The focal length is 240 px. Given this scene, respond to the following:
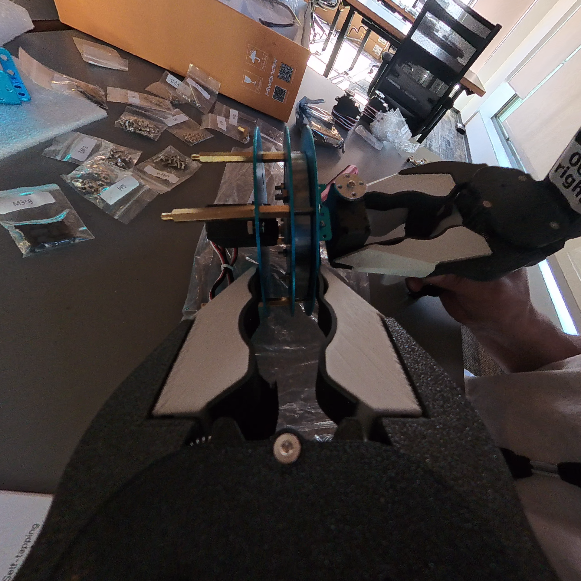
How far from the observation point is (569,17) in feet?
10.190

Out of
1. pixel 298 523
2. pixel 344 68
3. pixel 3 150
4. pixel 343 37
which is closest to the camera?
pixel 298 523

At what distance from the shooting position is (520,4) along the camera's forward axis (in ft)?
12.030

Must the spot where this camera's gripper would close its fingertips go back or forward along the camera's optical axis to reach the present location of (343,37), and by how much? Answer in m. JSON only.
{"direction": "forward", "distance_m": 1.815}

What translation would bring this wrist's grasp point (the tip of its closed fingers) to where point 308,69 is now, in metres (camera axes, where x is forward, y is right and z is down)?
(0.388, 0.040, -0.475)

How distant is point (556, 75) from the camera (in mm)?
2740

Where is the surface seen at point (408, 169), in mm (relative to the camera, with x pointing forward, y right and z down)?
(187, 91, -93)

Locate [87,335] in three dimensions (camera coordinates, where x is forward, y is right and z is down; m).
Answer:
(0.148, -0.124, 0.027)

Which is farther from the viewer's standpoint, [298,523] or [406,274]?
[406,274]

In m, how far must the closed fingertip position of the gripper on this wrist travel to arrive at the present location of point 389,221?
0.114

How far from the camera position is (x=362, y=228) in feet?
0.482

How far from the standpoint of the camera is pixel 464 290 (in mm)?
217

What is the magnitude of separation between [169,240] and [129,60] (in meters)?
0.283

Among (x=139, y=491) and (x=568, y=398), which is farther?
(x=568, y=398)

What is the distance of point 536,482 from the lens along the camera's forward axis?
0.180 meters

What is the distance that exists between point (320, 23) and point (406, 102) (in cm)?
294.0

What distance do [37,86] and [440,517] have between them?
0.385m

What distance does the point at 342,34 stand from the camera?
6.366 ft

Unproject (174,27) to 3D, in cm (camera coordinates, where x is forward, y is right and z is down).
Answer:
(28.6, -13.6, -30.8)

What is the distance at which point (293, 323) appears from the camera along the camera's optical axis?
0.206 metres

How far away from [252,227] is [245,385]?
8.1 centimetres

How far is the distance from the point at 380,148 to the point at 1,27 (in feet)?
1.634

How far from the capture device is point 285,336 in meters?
0.198

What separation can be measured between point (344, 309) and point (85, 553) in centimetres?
8.8

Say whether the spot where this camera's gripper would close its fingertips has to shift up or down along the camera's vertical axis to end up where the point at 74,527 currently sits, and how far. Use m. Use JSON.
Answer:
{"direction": "down", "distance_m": 0.057}

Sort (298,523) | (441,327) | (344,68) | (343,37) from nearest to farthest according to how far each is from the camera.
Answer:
1. (298,523)
2. (441,327)
3. (343,37)
4. (344,68)

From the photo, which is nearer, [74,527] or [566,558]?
[74,527]
